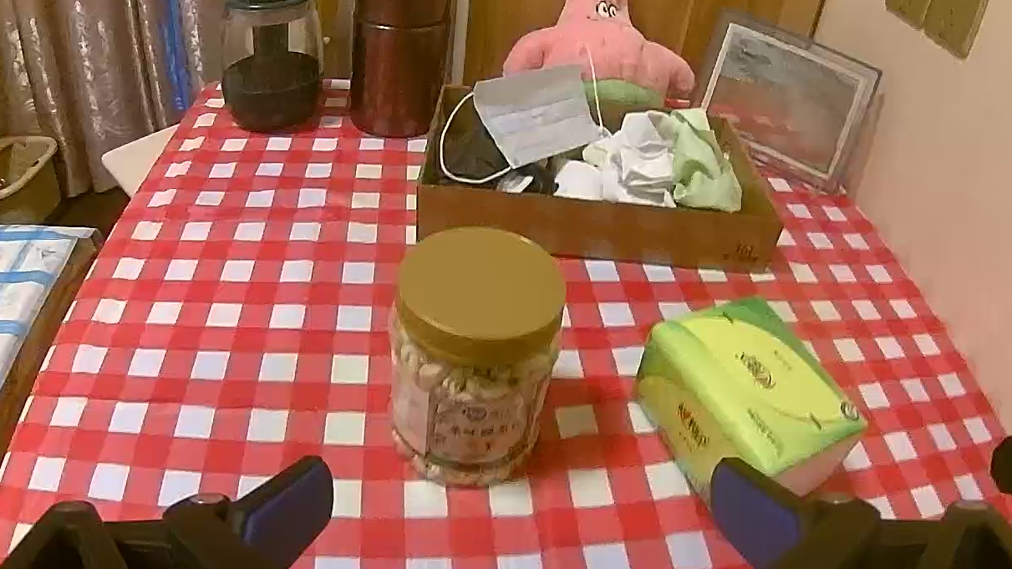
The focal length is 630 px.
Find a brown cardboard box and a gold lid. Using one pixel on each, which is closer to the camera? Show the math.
Brown cardboard box: pixel (564, 226), depth ≈ 54.0 cm
Gold lid: pixel (480, 294), depth ≈ 32.6 cm
Compare the depths: 32.6 < 54.0
Answer: gold lid
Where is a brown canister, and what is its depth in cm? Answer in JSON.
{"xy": [402, 0], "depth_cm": 58.7}
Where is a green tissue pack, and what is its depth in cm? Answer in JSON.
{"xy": [727, 381], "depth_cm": 36.3}
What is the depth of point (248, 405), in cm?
40.6
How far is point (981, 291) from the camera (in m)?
0.507
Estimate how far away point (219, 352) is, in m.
0.435
